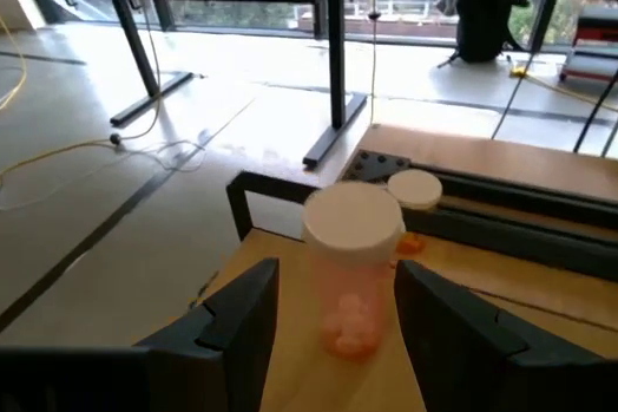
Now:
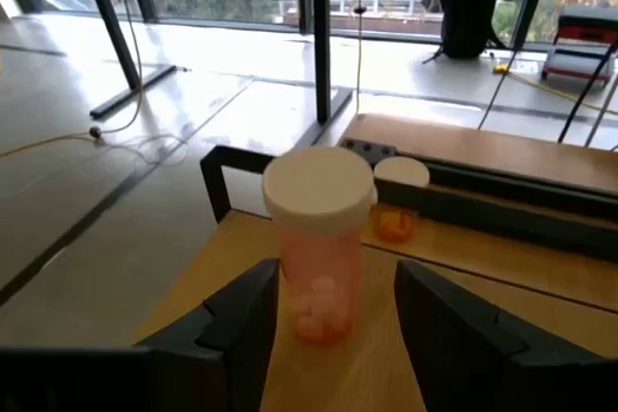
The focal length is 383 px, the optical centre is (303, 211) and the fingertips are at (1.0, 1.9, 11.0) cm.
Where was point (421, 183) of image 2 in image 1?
[434, 198]
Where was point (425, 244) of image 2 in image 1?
[437, 256]
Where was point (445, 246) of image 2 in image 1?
[456, 259]
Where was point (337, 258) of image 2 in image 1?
[368, 285]
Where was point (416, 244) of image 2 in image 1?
[428, 256]
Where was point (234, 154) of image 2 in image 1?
[257, 179]
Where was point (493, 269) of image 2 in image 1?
[505, 282]
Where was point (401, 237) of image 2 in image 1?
[414, 249]
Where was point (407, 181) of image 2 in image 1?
[420, 197]
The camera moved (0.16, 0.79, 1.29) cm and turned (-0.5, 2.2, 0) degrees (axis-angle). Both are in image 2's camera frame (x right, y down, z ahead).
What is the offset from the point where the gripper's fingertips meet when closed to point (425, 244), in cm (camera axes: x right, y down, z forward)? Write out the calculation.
In image 1: (437, 256)
Lens distortion: small
Corrected for the turn = (437, 256) rotated by (0.5, -2.2, 0) degrees = (421, 252)
Parallax in y = 252 − 244 = 8 px, too small to triangulate
Depth ≈ 34.7 cm
Right of the camera = (x − centre x) × depth / focal length = (425 − 303) × 34.7 / 383 = 11.1 cm
Down from the camera = (y − centre y) × depth / focal length = (244 − 211) × 34.7 / 383 = 3.0 cm
From the fingertips = (right, down, depth) − fingertips = (11.1, 3.0, 34.7) − (1.0, 1.9, 11.0) = (10.1, 1.1, 23.7) cm
Between the fingers? no
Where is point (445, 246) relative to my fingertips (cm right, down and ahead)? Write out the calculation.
In image 1: (456, 259)
Lens distortion: small
Corrected for the turn = (456, 259) rotated by (0.5, -2.2, 0) degrees = (439, 255)
Parallax in y = 255 − 246 = 9 px, too small to triangulate
Depth ≈ 34.5 cm
Right of the camera = (x − centre x) × depth / focal length = (445 − 303) × 34.5 / 383 = 12.8 cm
Down from the camera = (y − centre y) × depth / focal length = (246 − 211) × 34.5 / 383 = 3.2 cm
From the fingertips = (right, down, depth) − fingertips = (12.8, 3.2, 34.5) − (1.0, 1.9, 11.0) = (11.8, 1.3, 23.5) cm
Between the fingers? no
